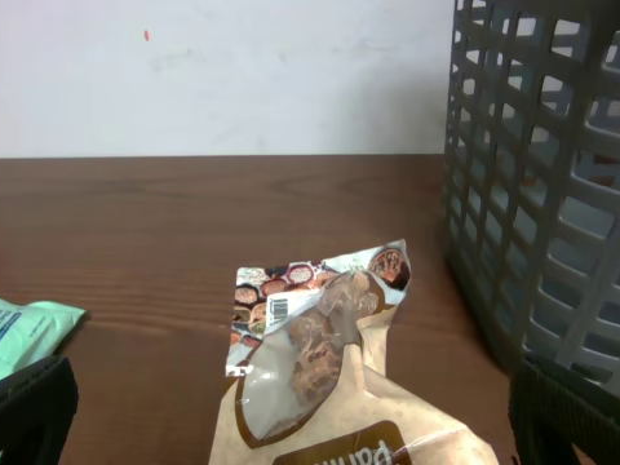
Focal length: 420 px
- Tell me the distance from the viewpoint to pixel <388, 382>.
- roughly 22.8 centimetres
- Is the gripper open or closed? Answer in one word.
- Open
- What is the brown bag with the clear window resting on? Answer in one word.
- Table
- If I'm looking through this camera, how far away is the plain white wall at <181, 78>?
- roughly 55.1 centimetres
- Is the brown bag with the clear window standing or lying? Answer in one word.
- Lying
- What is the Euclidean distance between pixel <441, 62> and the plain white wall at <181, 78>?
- roughly 34.1 centimetres
